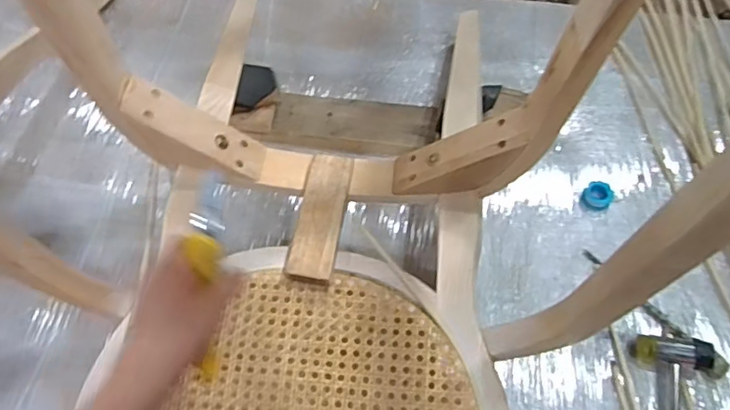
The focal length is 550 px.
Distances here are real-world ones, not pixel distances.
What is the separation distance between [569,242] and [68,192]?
2.428ft

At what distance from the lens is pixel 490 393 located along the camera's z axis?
565 millimetres

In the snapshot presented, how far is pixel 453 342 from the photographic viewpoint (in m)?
0.588

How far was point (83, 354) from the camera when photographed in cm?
71.9

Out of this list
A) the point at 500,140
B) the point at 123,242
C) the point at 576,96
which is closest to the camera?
the point at 576,96

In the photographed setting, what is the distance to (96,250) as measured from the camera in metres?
0.771

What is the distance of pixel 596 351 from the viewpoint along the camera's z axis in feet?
2.255

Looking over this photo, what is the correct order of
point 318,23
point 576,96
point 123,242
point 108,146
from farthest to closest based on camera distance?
1. point 318,23
2. point 108,146
3. point 123,242
4. point 576,96

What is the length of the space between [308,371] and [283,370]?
0.028 metres

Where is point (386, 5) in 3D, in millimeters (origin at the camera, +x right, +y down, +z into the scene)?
(39, -369, 1013)

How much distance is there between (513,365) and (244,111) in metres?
0.532

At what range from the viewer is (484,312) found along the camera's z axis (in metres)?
0.725

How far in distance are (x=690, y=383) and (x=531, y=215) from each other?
0.283 m

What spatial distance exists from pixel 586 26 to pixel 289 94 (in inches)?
20.50

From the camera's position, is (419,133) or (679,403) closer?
(679,403)

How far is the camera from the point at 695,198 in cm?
31.5

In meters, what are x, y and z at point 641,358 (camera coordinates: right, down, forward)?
(0.343, 0.191, 0.684)

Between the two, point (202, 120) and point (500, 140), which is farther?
point (202, 120)

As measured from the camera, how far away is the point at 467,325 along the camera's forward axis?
59.0 centimetres

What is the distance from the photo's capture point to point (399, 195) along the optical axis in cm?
67.2

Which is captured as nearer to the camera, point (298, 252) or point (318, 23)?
point (298, 252)

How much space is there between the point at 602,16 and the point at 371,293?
36.5cm

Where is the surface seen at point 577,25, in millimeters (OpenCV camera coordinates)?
(182, -154, 471)
